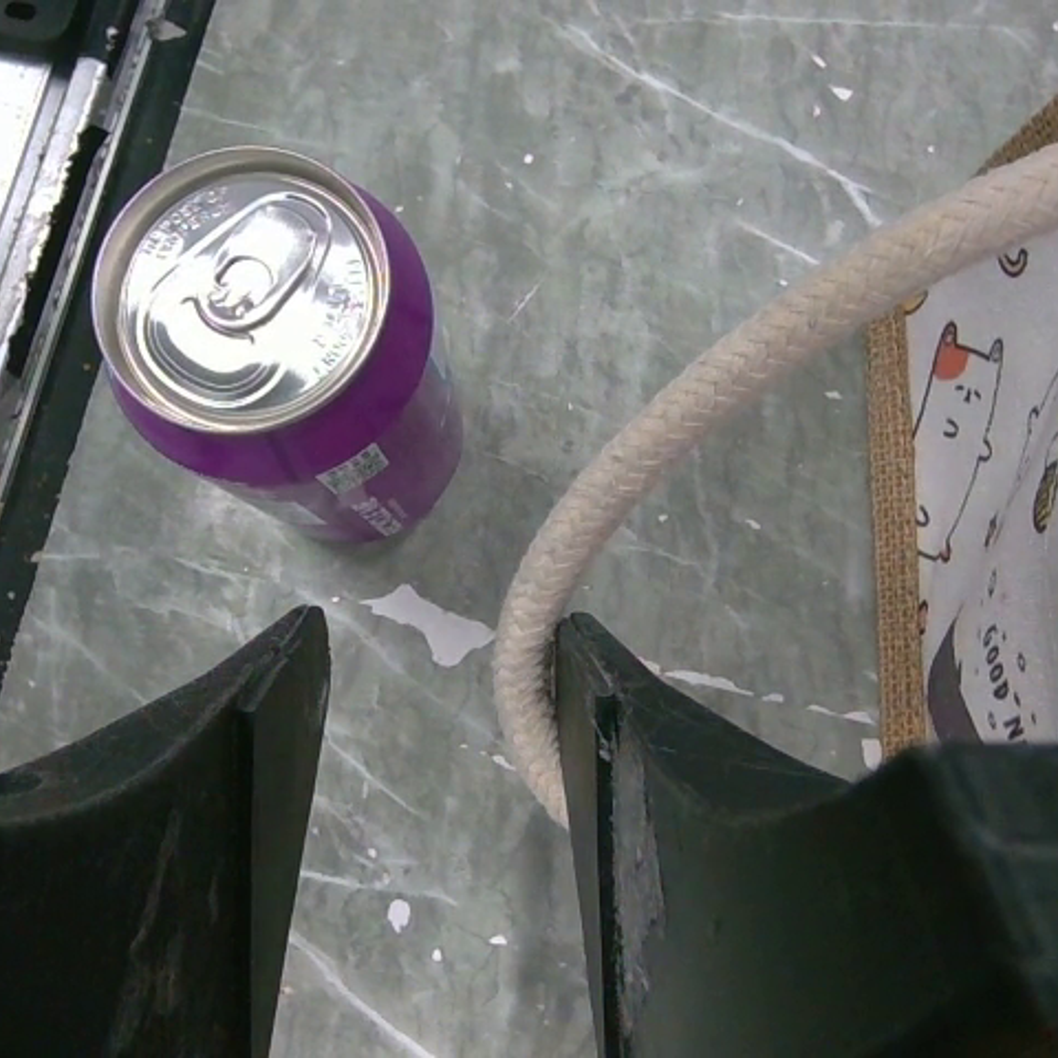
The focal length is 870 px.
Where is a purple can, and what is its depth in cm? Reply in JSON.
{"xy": [263, 296], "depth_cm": 15.3}
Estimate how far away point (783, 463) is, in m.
0.26
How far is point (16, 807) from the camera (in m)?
0.07
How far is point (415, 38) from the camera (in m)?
0.29
